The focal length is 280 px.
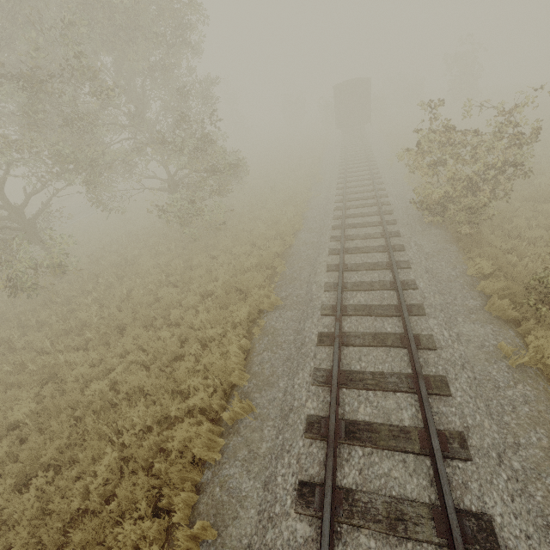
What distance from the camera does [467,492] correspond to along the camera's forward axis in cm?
377

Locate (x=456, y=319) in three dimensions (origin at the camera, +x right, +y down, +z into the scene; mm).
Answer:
(4281, 1042, 6477)

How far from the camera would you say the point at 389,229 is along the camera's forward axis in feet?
34.2

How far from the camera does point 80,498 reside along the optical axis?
5.14m

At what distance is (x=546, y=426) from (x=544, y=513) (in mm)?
1336

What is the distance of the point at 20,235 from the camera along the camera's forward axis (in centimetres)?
926

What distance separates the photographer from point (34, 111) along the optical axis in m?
9.01

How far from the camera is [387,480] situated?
4051 mm

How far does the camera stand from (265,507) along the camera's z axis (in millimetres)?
4148

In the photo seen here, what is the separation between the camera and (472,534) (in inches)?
134

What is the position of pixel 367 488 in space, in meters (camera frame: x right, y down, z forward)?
(1.35, 3.12, 4.02)

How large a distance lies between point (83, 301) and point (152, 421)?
22.5ft

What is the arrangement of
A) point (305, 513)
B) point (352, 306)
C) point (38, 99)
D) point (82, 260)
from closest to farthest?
point (305, 513) → point (352, 306) → point (38, 99) → point (82, 260)

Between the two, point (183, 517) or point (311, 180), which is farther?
point (311, 180)

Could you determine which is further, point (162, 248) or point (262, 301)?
point (162, 248)

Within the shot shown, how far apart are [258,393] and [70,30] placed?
37.6ft

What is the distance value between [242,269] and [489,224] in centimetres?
920

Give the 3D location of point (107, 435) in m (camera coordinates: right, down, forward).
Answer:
(-3.81, 3.65, 6.26)

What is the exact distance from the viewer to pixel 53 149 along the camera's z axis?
9617mm

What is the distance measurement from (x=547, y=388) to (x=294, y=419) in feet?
15.4

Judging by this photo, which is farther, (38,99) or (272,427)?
(38,99)

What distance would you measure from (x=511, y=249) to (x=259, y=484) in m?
10.1

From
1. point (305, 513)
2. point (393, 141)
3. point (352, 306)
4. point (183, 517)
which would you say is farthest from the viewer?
point (393, 141)
